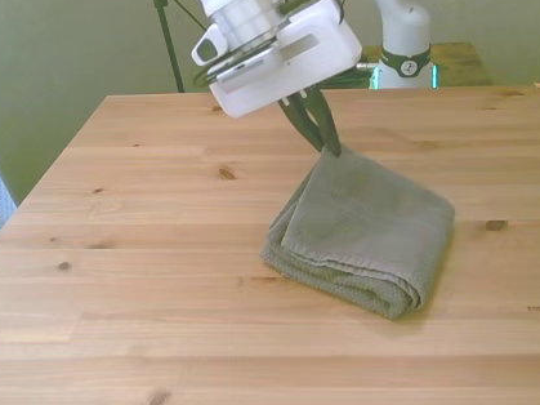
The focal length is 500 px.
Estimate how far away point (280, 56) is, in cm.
59.7
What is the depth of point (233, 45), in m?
0.581
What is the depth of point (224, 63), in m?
0.613
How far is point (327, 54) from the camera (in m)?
0.571
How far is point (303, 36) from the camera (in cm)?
57.4
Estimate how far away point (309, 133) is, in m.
0.642
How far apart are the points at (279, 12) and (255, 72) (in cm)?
8.3
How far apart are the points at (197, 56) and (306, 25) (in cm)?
14.8
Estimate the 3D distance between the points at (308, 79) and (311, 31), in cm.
6.0
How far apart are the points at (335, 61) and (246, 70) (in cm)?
12.0
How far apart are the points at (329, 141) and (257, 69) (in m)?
0.127
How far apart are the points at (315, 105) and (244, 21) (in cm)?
13.3
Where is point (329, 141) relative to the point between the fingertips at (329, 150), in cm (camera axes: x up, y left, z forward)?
1.2, 0.0, -1.7
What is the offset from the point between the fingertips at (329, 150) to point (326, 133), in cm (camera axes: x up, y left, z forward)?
2.2, 0.3, -2.1
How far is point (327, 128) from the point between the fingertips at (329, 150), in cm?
3.2
